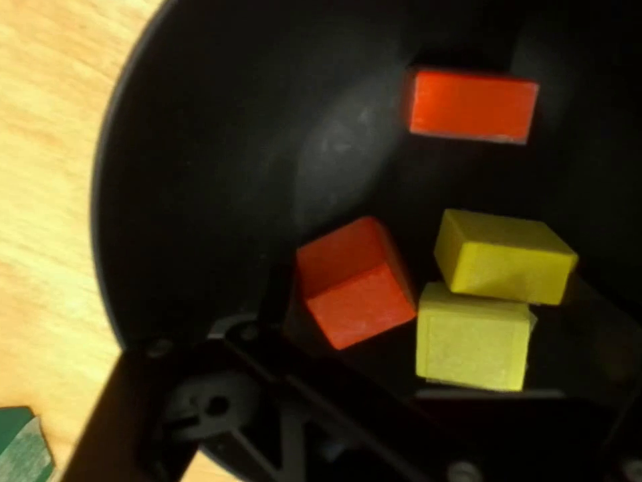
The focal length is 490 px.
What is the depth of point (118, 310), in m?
0.115
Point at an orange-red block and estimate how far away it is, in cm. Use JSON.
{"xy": [357, 290], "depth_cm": 14.4}
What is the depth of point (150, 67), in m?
0.102
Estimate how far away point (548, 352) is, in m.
0.165
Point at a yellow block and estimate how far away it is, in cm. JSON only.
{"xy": [505, 258], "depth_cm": 14.6}
